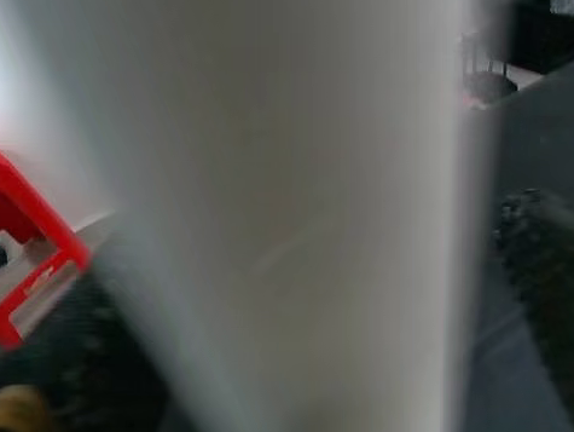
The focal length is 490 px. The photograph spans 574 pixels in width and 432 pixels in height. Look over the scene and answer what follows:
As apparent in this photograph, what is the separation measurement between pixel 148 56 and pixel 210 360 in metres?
0.035

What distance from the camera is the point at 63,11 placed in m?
0.078

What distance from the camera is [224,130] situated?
0.044m

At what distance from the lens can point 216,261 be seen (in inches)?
2.00

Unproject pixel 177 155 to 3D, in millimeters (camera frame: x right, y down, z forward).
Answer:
(-10, -6, 46)

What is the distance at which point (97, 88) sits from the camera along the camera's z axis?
7.1 centimetres

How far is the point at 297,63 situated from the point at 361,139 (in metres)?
0.010

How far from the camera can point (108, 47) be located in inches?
2.64

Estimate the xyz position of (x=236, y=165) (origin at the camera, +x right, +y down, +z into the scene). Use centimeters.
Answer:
(-0.5, -0.5, 4.5)

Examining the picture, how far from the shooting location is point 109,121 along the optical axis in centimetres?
6.4

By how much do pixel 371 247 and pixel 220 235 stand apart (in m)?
0.016

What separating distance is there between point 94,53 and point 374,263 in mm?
50

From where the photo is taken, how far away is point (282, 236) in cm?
4.9

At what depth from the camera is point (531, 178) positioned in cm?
26.8

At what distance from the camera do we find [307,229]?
48mm

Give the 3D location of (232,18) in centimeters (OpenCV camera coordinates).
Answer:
(-0.4, -1.6, 4.0)

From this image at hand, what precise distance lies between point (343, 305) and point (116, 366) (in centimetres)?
2.6
